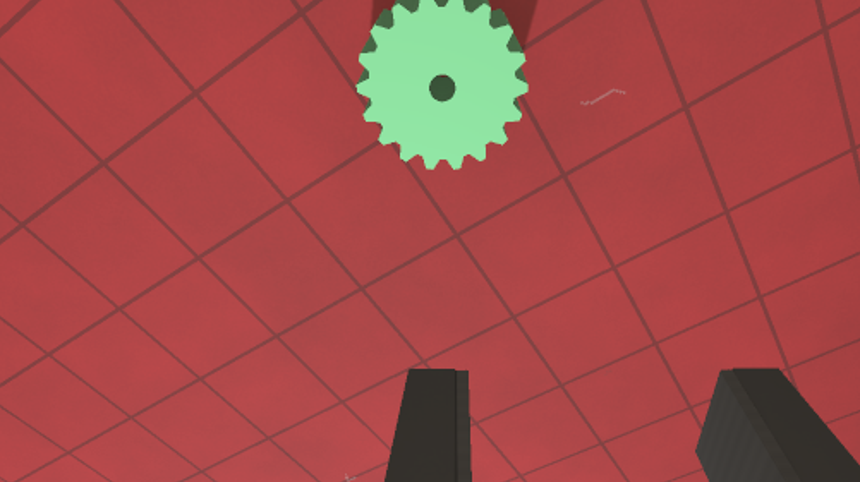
Of the gear near 436,52 and the surface at 11,258, the one with less distance to the fingertips is the gear near 436,52.
